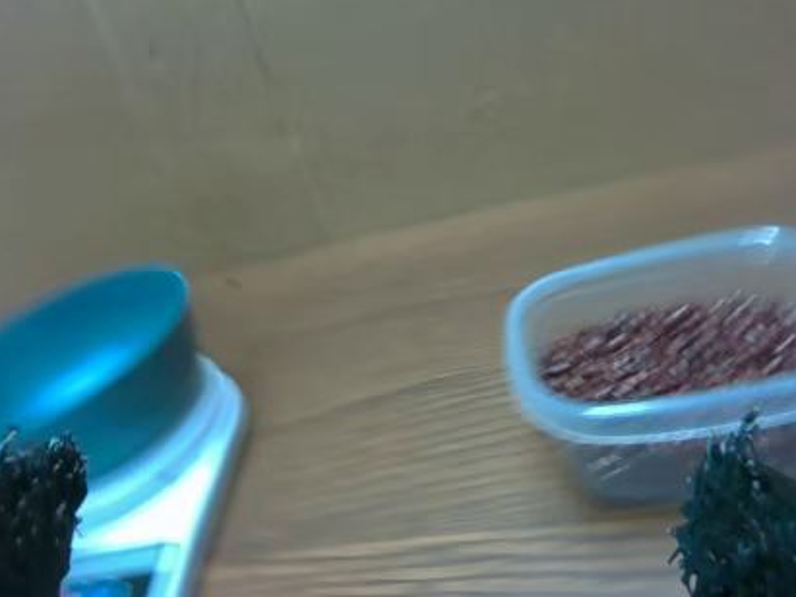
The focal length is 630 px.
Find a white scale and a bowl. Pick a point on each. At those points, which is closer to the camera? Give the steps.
White scale: at (150, 506), depth ≈ 34.3 cm
Bowl: at (632, 440), depth ≈ 24.1 cm
Comparison: 24.1 < 34.3
Closer to the camera: bowl
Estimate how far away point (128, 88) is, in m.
0.597
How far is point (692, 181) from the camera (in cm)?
54.7
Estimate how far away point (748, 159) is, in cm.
55.2
